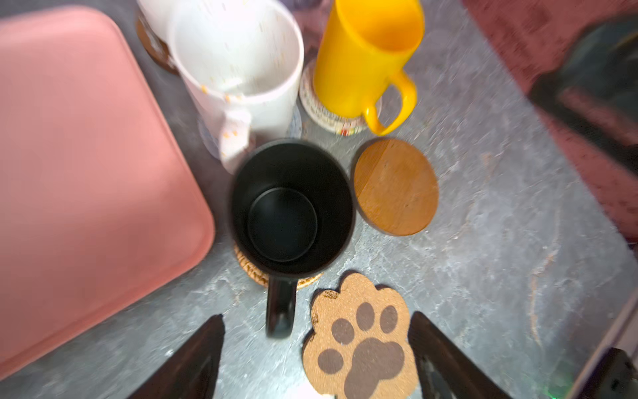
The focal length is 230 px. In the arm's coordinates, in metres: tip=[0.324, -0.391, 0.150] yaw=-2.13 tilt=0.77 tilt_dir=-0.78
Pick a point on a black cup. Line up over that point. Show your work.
Black cup: pixel (290, 207)
Going straight down, the gripper lands at: (297, 307)
Gap right in the picture: about 0.000 m
Gap up in the picture: about 0.077 m
Picture right, in the arm's axes = (cos(yaw), sin(yaw)) = (cos(-2.13), sin(-2.13)) = (-0.531, -0.848)
Picture up, in the arm's axes = (-sin(yaw), cos(yaw)) = (0.848, -0.531)
Move = gap right * picture right + gap up * picture up = 0.000 * (-0.531, -0.848) + 0.077 * (0.848, -0.531) = (0.065, -0.041) m
Goal = tip + move = (0.324, -0.391) + (0.065, -0.041) = (0.389, -0.432) m
Length of the move = sqrt(0.065^2 + (-0.041)^2) = 0.077 m
Already lined up (within 0.02 m)? 0.077 >= 0.02, so no
